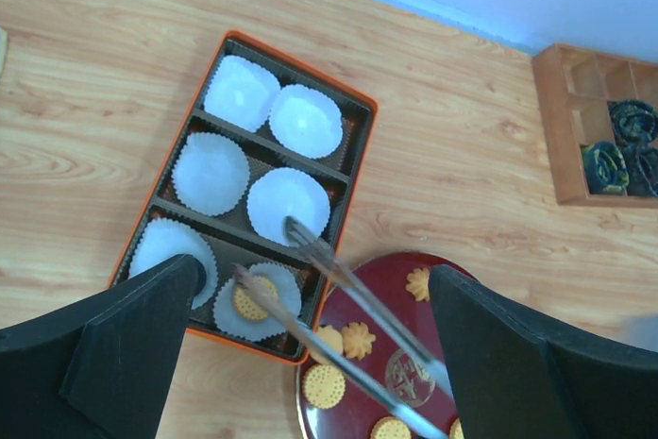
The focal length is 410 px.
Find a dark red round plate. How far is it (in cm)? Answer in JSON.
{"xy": [345, 422], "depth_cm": 45.0}
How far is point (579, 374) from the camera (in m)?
0.065
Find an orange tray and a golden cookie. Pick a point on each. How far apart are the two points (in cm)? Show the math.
Orange tray: pixel (239, 247), depth ≈ 44.7 cm
Golden cookie: pixel (323, 379), depth ≈ 44.3 cm
Offset across the image ≈ 17.1 cm
Depth offset = 44.7 - 44.3 = 0.4 cm
Distance = √(offset across the image² + depth offset²) = √(17.1² + 0.4²) = 17.1 cm
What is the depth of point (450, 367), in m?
0.125
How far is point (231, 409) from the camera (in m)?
0.420
